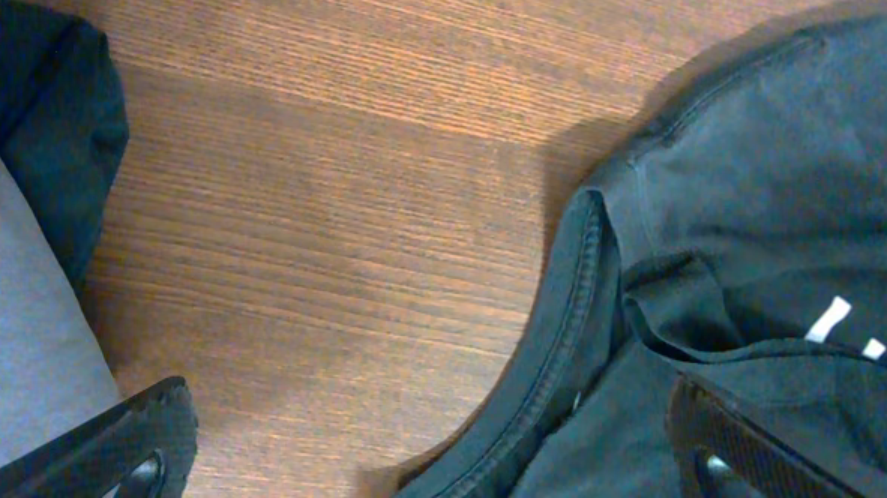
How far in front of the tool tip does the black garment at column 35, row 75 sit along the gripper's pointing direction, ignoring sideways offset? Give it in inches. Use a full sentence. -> Moving straight along its axis, the tool tip reaches the level of the black garment at column 35, row 75 after 4.1 in.
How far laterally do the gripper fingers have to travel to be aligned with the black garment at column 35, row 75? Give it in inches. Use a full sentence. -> Lining my fingers up with the black garment at column 35, row 75 takes a sideways move of 5.5 in to the left.
